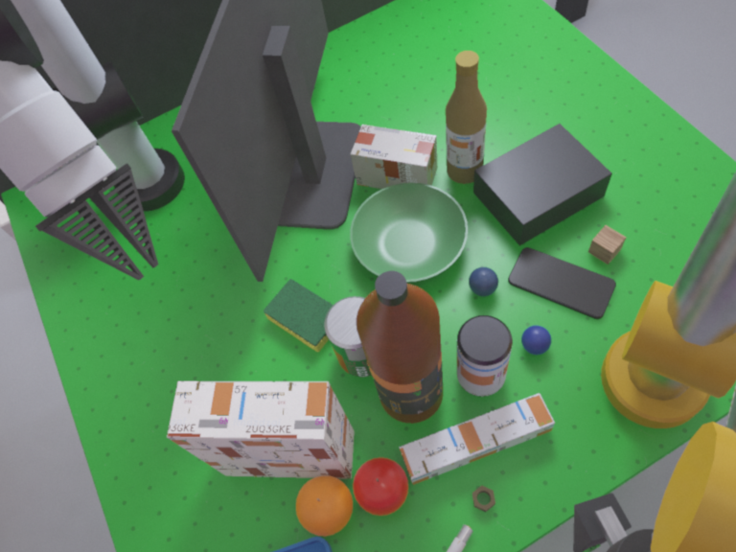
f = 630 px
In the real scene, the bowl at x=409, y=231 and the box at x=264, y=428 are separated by 17.1 inches, point to point.
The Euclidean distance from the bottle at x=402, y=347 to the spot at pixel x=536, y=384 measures 11.7 inches.
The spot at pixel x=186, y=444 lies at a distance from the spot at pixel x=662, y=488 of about 46.9 inches.
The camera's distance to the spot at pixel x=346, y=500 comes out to 29.6 inches.
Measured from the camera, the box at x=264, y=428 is 25.7 inches away.
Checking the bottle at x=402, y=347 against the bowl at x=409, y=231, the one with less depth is the bottle.
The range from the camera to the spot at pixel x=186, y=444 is 26.9 inches.
